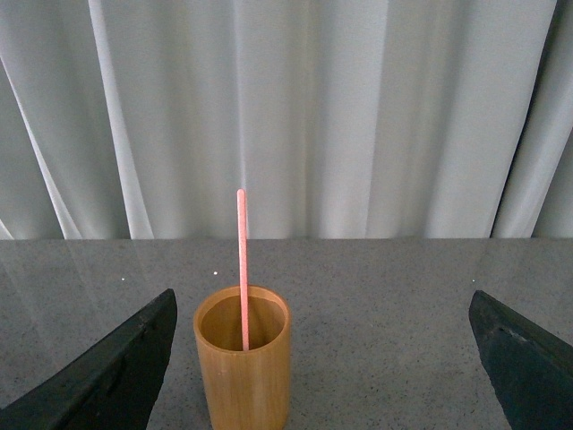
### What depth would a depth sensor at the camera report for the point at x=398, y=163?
Somewhere near 0.57m.

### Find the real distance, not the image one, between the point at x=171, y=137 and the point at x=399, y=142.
About 0.36m apart.

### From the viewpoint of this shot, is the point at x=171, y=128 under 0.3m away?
no

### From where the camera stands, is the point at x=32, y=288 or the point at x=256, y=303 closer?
The point at x=256, y=303, it seems.

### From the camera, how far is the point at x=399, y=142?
0.56m, roughly.

